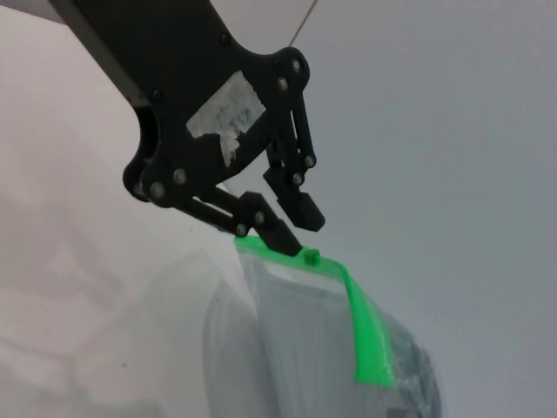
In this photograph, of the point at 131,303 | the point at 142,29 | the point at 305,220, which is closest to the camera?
the point at 142,29

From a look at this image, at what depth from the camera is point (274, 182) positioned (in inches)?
8.96

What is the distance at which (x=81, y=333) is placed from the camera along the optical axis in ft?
1.06

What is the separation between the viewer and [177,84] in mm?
166

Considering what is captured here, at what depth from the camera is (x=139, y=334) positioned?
34.9 centimetres

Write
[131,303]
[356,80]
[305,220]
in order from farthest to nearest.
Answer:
[356,80], [131,303], [305,220]

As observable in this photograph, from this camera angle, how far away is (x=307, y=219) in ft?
0.78

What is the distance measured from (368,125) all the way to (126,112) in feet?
0.86

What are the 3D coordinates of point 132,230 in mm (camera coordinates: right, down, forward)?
(-122, 16, 424)

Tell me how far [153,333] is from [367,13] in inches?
13.05

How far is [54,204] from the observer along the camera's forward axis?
1.291 ft

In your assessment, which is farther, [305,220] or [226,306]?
[226,306]

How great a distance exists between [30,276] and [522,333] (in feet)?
1.10

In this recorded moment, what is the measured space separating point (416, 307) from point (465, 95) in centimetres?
17.6

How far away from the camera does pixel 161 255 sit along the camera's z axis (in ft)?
1.38

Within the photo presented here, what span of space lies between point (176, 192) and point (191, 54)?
4.4 centimetres

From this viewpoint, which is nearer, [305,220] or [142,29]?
[142,29]

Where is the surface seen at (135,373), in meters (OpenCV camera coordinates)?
(-0.091, 0.100, 0.325)

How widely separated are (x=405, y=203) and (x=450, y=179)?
44 mm

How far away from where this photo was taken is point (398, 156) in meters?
0.45

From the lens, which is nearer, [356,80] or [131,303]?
[131,303]

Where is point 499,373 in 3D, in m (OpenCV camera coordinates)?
(0.159, 0.120, 0.392)

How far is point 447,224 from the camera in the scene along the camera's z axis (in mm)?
422
